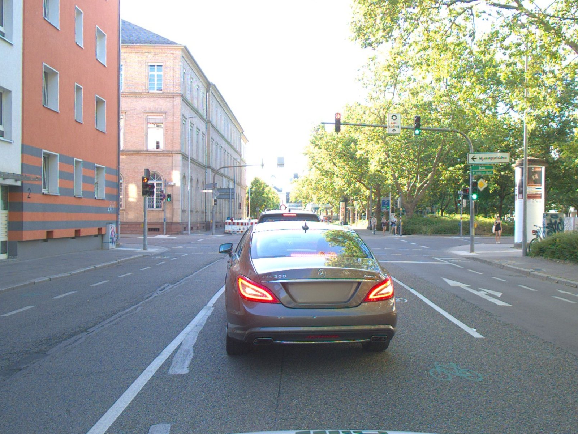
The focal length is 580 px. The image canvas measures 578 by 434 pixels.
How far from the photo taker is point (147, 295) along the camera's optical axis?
38.2 feet

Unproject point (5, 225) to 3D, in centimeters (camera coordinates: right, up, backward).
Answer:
(-857, -23, -1801)

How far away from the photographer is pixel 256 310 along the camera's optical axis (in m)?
5.67

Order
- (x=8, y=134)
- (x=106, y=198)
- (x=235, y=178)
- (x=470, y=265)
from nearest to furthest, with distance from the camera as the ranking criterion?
(x=8, y=134) → (x=470, y=265) → (x=106, y=198) → (x=235, y=178)

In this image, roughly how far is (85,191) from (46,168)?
8.79 ft

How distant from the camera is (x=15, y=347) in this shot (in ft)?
23.7

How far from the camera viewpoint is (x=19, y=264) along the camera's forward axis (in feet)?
57.6

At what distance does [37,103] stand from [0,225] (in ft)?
13.1

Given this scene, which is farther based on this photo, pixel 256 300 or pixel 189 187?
pixel 189 187

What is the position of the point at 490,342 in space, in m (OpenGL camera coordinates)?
(2.46, -1.46, -7.05)

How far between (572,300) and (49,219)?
639 inches

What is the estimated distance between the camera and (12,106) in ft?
57.6

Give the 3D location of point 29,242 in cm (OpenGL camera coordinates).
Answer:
(-827, -79, -1898)

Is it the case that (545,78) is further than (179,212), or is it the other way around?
(179,212)

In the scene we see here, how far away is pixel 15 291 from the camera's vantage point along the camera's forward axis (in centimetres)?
1260

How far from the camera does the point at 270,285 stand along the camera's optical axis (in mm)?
5676

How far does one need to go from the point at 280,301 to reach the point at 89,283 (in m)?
9.32

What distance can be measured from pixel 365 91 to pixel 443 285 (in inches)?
1386

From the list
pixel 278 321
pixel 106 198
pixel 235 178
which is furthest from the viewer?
pixel 235 178

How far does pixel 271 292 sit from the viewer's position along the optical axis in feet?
18.6

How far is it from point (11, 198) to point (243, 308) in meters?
14.8

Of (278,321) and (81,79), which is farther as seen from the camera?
(81,79)

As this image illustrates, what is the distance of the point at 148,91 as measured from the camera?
4457 centimetres
